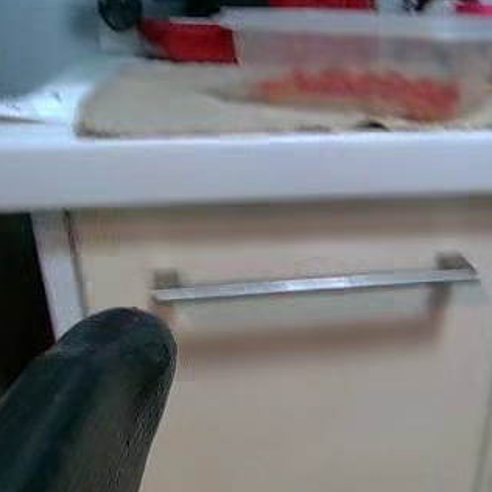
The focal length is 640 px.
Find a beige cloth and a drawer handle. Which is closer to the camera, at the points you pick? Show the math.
Beige cloth: at (154, 98), depth ≈ 47.7 cm
Drawer handle: at (452, 270), depth ≈ 43.1 cm
Compare the depths: 43.1 < 47.7
Answer: drawer handle
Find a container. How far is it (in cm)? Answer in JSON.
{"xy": [418, 67], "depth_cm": 41.9}
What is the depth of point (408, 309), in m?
0.45
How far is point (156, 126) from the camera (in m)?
0.39
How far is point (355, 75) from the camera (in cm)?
42.8
